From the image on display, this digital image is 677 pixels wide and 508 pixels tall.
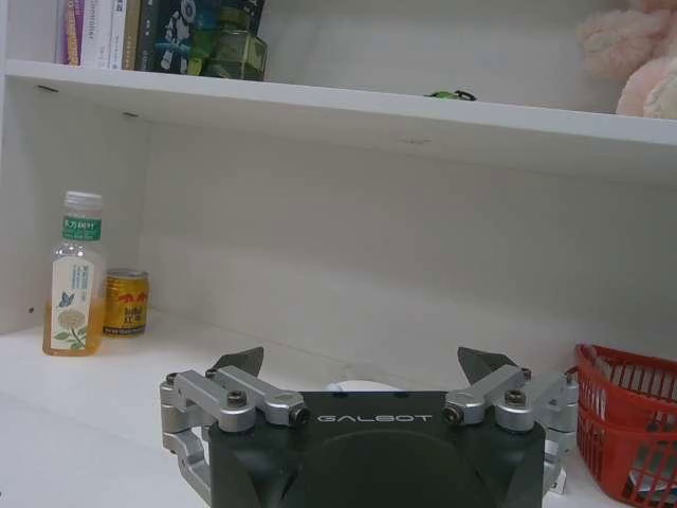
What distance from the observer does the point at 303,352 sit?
0.657 m

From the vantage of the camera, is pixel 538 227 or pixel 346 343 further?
pixel 346 343

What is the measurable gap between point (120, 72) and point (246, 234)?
0.979 ft

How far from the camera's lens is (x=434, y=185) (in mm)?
586

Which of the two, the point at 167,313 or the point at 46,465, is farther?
the point at 167,313

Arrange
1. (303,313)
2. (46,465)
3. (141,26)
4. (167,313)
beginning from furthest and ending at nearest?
1. (167,313)
2. (303,313)
3. (141,26)
4. (46,465)

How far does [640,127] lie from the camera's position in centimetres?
31.0

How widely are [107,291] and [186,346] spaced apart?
0.437 ft

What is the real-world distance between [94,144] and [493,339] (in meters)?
0.648

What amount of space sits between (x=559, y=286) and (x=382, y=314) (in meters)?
0.245

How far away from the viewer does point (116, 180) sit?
2.194 ft

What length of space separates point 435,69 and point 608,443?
1.618ft

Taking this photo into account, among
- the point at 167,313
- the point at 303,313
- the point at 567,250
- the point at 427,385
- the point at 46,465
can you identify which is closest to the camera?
the point at 46,465

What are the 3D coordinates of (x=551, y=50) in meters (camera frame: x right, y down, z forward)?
(0.274, -0.269, 0.530)

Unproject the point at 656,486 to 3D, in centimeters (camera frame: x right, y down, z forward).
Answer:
(29.9, 21.4, 38.9)

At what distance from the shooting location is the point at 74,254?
0.499 metres

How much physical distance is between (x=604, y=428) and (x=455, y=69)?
465 mm

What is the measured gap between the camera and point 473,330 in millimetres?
588

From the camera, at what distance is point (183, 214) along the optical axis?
2.334 feet

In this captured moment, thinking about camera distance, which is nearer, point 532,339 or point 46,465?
point 46,465

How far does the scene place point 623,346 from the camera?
1.756 ft

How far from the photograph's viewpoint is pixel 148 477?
324mm

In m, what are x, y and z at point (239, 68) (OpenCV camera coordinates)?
(-0.124, -0.240, 0.520)
